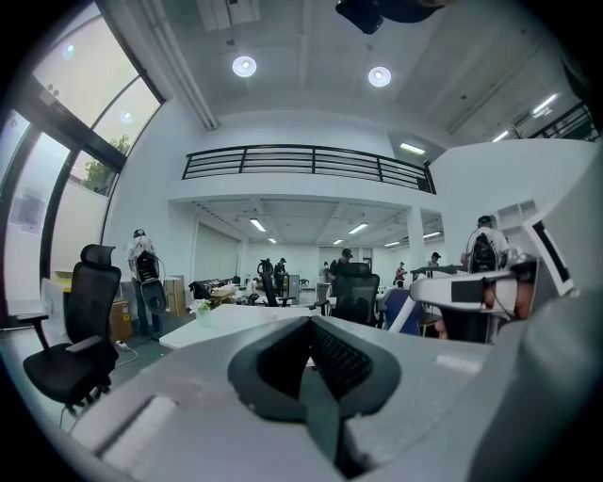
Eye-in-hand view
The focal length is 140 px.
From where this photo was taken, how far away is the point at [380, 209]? Approximately 329.3cm.
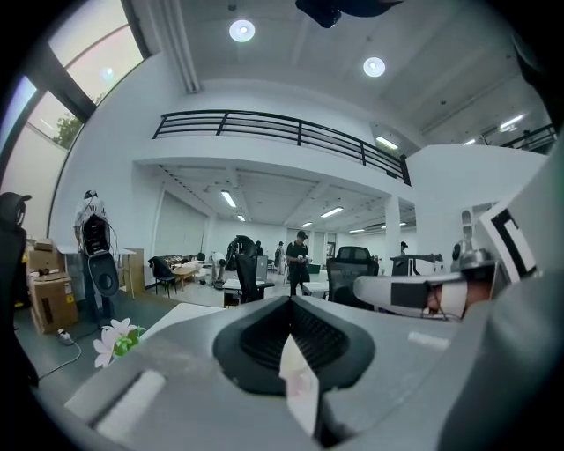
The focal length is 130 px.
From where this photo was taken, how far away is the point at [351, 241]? Approximately 542.4cm.
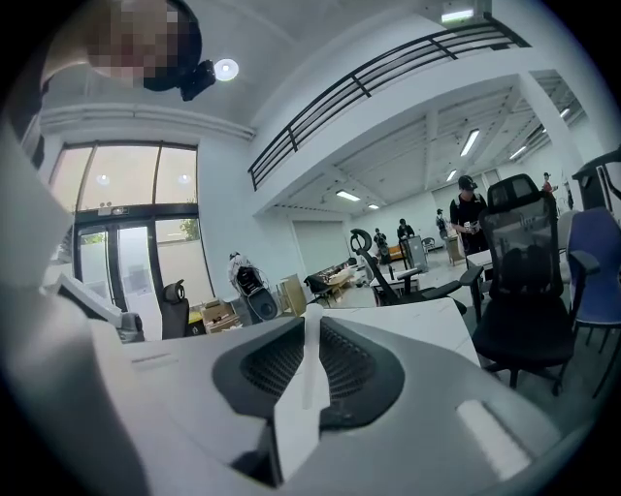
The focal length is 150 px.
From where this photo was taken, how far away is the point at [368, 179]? Approximately 349.1cm.
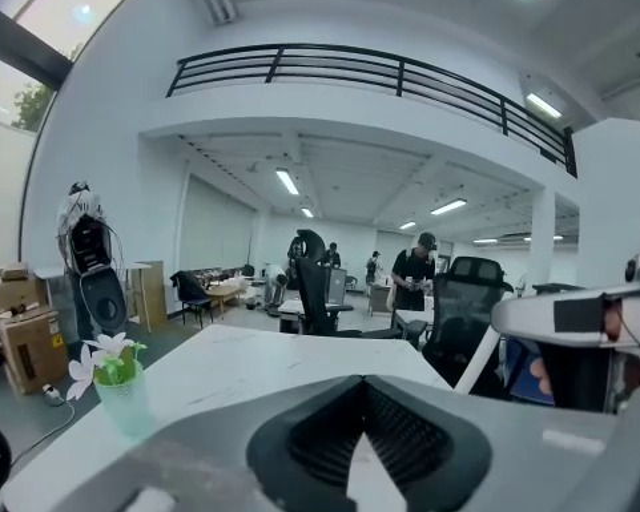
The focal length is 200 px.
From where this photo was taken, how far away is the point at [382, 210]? Approximately 455.7cm.
